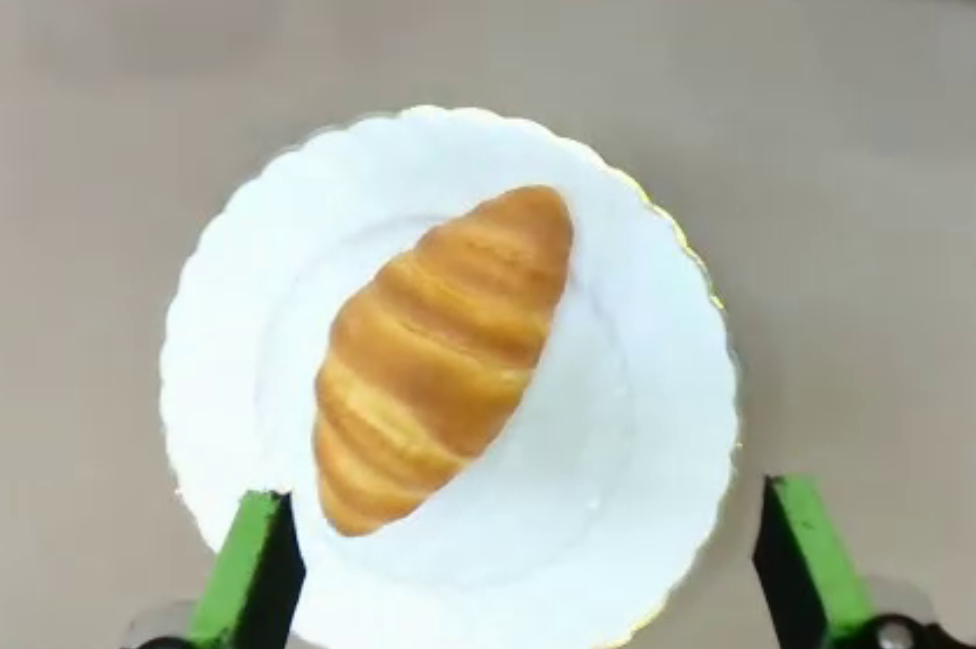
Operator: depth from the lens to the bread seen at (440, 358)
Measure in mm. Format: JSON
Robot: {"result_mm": 265}
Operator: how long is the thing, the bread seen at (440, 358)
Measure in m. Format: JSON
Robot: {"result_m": 0.122}
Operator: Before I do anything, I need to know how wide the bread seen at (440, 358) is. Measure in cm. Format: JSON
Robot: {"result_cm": 6.5}
